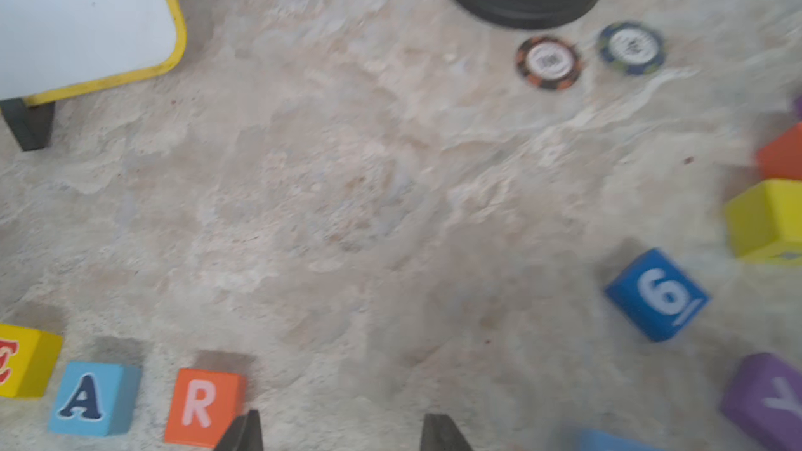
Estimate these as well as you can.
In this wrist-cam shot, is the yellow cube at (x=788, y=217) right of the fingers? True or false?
True.

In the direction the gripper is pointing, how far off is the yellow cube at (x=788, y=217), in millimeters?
110 mm.

